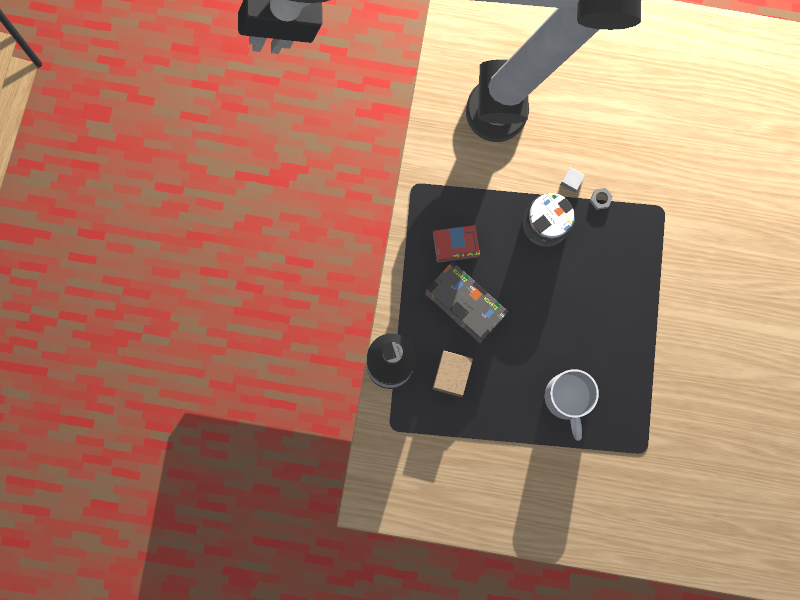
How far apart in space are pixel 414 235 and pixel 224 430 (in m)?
0.841

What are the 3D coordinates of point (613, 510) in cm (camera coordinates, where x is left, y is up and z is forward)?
(-35.2, -34.7, 272.6)

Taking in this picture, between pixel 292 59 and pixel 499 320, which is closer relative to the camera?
pixel 499 320

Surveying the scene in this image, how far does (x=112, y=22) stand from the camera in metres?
3.499

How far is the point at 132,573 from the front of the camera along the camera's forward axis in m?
3.376

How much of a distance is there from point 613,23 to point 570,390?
82.5 cm

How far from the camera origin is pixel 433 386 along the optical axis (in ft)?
8.864

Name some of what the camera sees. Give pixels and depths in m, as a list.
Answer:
- bottle (390, 360): 2.441 m
- nut (596, 203): 2.761 m

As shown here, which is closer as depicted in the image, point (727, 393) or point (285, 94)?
point (727, 393)

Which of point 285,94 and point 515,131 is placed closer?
point 515,131

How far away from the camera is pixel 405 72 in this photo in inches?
137.82

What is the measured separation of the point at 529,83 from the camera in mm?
2463

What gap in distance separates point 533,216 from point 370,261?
0.827 metres

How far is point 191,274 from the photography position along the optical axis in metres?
3.445

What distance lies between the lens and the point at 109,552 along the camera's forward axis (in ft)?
11.088

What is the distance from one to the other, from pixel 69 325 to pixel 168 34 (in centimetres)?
64.8

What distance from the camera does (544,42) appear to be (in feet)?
7.508

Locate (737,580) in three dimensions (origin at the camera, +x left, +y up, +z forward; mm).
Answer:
(-554, -461, 2718)
